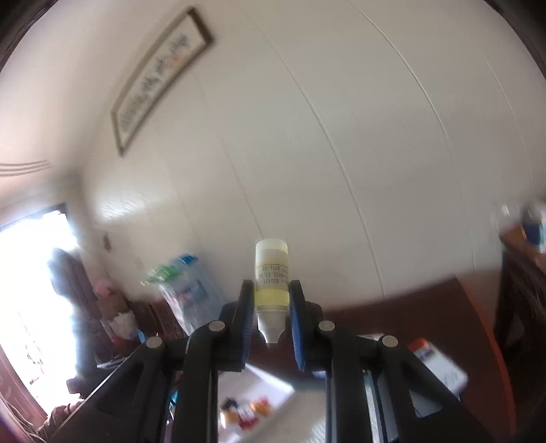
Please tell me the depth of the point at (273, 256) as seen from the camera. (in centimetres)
About 13.5 cm.
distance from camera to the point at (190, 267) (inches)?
About 36.9 in.
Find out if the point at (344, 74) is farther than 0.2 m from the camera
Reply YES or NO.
YES.
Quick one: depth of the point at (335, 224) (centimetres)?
About 71.2 cm.
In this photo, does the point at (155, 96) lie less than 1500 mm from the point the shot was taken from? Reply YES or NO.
YES.
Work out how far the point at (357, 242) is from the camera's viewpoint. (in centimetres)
About 69.1 cm.
